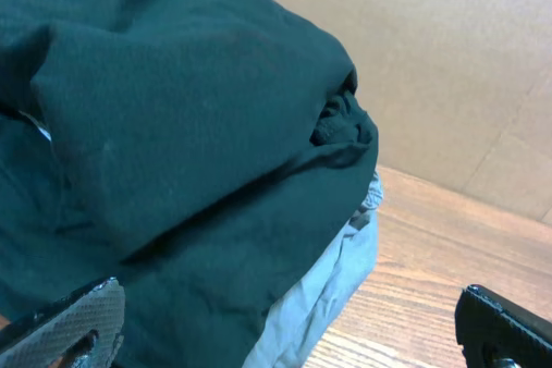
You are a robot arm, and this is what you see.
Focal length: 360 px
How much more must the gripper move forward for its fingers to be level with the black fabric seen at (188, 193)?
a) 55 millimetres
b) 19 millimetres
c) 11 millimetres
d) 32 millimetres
a
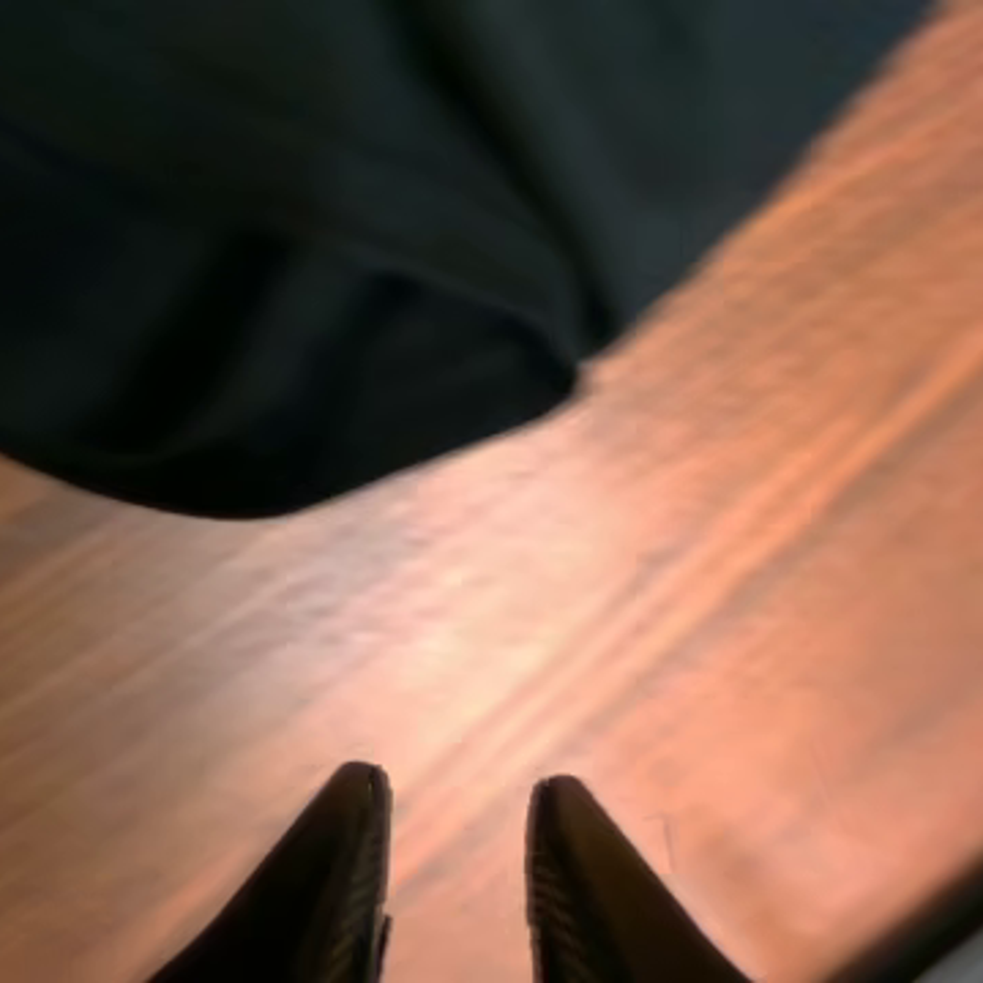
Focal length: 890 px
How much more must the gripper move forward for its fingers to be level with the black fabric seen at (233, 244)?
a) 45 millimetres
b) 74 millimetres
b
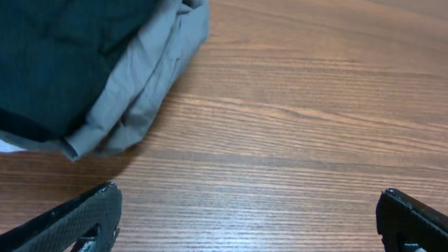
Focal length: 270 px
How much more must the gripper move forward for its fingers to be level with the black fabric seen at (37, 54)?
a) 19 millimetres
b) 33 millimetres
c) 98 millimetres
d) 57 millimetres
d
